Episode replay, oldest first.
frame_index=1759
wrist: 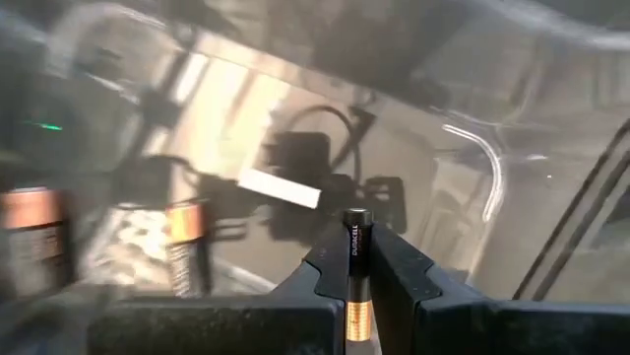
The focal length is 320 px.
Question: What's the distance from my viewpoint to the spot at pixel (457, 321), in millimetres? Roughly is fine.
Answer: 40

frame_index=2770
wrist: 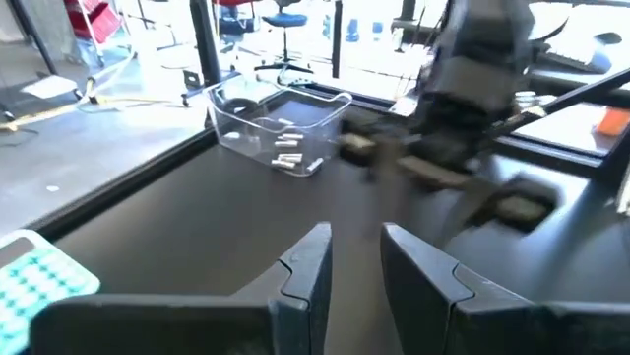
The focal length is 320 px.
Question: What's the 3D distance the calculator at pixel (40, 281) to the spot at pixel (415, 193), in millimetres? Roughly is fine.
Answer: 538

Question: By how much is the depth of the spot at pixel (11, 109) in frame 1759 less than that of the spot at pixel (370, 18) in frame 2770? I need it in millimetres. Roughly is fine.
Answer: 2960

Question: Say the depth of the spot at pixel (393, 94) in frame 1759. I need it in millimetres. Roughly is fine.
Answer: 166

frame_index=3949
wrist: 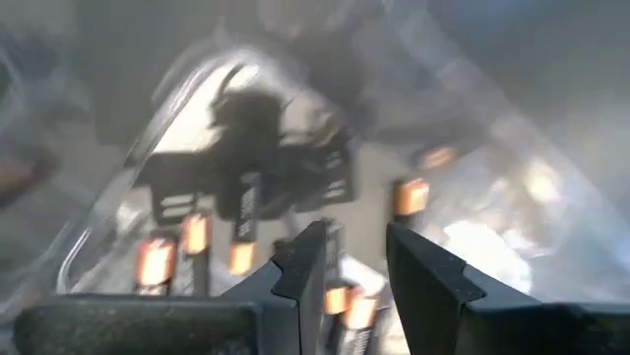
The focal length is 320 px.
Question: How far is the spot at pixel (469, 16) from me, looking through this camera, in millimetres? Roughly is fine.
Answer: 160

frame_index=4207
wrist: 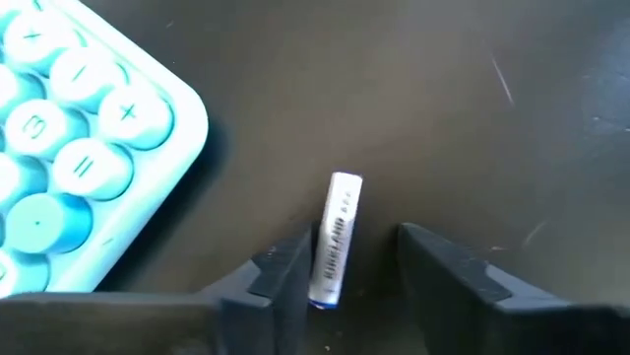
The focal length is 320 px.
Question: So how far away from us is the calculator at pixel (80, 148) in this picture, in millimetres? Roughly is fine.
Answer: 89

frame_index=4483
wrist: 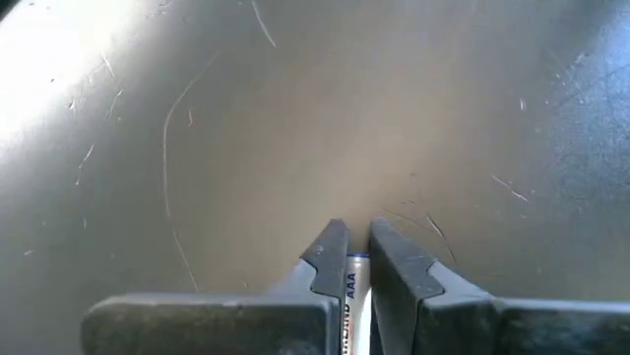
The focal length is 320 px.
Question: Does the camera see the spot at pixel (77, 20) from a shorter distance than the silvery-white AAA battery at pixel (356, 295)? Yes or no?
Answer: no

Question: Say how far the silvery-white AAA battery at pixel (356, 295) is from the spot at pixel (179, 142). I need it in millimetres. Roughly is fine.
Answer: 80

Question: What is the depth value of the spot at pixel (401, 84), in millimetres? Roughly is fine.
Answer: 107

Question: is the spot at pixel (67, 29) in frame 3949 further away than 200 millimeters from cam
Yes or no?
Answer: no

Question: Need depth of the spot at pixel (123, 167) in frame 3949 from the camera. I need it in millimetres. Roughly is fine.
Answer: 139

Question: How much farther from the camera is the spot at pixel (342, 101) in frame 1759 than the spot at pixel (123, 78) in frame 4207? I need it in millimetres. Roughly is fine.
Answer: 70

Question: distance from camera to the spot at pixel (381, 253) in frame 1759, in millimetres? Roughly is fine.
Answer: 79

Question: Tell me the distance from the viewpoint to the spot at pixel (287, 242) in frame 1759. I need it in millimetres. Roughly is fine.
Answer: 168

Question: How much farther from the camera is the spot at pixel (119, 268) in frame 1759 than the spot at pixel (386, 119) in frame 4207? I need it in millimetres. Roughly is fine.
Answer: 59

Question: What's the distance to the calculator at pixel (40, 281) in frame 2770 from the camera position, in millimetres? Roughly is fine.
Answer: 362

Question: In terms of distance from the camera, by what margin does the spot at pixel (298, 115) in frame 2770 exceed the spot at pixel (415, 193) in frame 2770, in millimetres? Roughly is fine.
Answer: 225

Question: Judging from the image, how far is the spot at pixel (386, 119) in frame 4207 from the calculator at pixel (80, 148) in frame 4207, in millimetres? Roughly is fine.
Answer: 90

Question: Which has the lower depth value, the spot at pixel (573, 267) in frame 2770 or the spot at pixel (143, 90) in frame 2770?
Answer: spot at pixel (573, 267) in frame 2770

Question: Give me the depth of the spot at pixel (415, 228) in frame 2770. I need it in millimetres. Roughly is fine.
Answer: 490

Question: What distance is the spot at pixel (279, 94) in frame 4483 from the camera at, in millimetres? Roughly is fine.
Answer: 113

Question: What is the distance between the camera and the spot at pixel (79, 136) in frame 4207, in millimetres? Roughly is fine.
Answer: 94

